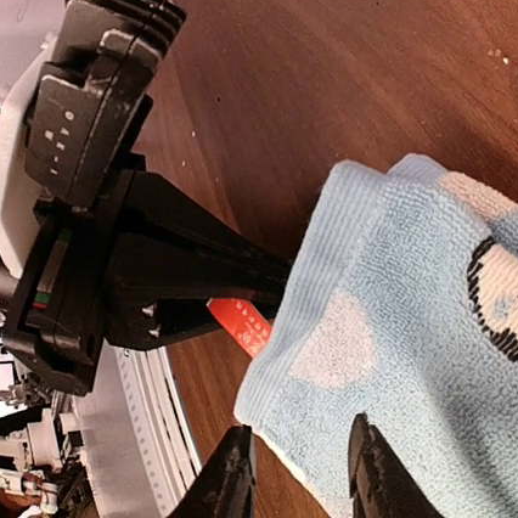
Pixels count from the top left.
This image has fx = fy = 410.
(1) Would the towel at [439, 314] sit on the left once the photo is rotated through 180 degrees?
A. yes
B. no
Solution: A
(2) To drop the towel at [439, 314] out of the shot soonest, which way should the camera pan, right or left?
A. right
B. left
Solution: B
